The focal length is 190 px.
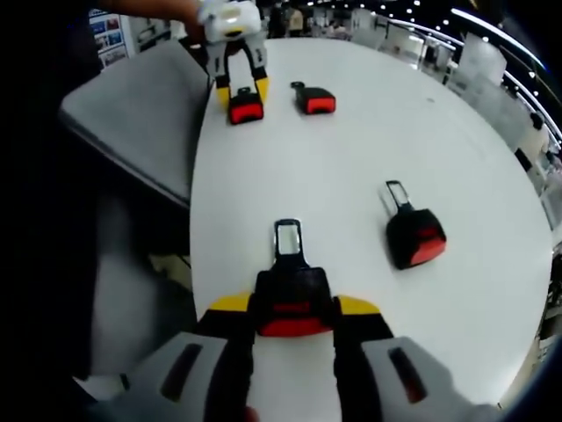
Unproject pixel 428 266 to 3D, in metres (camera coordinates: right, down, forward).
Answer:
(0.137, 0.051, 0.136)

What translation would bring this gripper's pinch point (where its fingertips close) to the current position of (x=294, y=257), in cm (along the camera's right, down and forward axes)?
(0.1, -2.9, 1.6)

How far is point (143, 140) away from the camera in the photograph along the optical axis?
5.74 inches

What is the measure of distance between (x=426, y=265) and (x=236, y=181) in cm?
21.3

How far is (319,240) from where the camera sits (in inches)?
6.12

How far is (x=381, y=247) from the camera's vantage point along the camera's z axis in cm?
15.0

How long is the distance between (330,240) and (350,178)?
0.250 feet

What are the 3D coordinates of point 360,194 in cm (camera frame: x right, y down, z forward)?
(7.4, -2.0, 17.9)

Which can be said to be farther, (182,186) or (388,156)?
(388,156)

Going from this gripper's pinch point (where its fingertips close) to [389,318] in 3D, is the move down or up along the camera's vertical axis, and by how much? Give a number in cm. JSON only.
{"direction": "down", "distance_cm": 2.4}

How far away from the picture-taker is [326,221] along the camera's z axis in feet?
0.540

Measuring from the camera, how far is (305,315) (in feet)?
0.337

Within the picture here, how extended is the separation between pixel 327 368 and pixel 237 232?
0.454 feet

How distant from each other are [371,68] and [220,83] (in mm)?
596

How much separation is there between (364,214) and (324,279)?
7.9cm

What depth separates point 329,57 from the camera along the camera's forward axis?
0.532 m

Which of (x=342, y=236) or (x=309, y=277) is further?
(x=342, y=236)

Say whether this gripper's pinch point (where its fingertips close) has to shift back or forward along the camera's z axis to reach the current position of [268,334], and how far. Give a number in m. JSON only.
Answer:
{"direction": "back", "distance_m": 0.024}

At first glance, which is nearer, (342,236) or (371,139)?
(342,236)

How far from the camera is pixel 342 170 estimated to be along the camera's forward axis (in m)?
0.196

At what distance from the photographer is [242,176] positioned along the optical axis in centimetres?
19.4

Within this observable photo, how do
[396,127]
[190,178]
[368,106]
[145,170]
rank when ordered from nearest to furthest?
[145,170] < [190,178] < [396,127] < [368,106]

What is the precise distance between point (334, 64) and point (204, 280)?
0.685 m

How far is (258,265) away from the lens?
0.146 m

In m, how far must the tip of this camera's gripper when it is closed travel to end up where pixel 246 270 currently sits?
0.045

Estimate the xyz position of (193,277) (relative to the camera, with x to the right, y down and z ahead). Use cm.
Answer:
(-8.1, 5.4, 14.0)

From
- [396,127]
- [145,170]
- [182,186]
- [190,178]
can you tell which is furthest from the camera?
[396,127]
